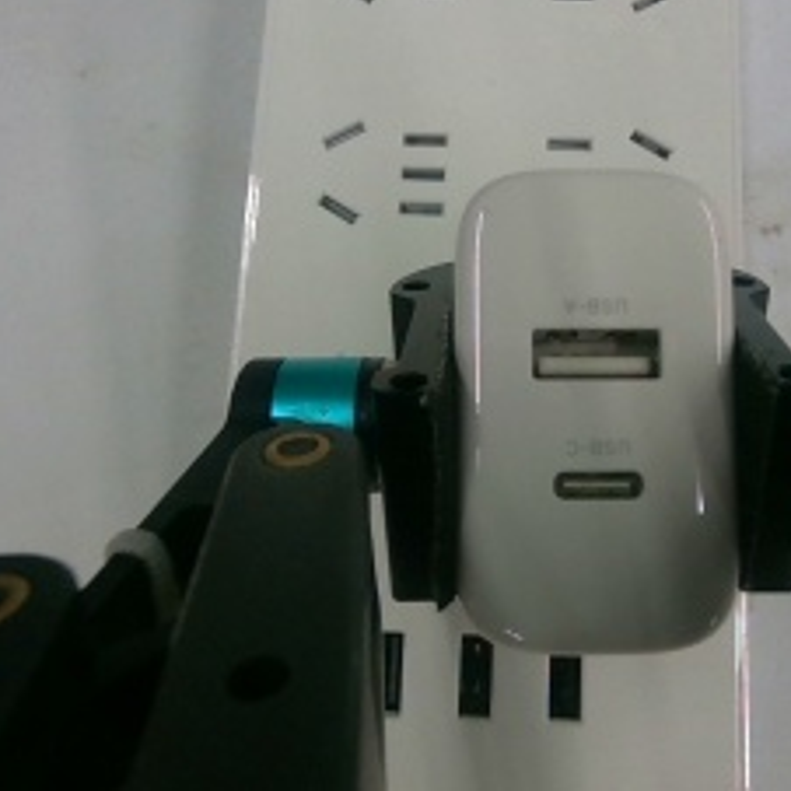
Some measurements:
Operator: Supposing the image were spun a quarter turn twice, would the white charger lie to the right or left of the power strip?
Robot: left
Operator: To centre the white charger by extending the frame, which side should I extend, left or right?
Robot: right
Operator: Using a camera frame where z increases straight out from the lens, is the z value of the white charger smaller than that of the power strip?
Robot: yes
